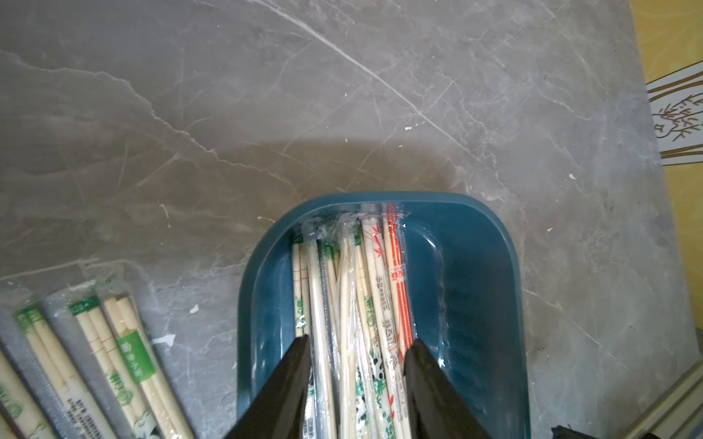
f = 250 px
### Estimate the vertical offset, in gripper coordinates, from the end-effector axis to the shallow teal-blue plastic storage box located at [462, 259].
2.5 cm down

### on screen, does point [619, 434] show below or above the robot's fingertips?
Below

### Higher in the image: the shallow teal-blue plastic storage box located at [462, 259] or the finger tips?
The shallow teal-blue plastic storage box located at [462, 259]

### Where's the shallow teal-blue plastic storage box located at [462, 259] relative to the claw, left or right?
Right

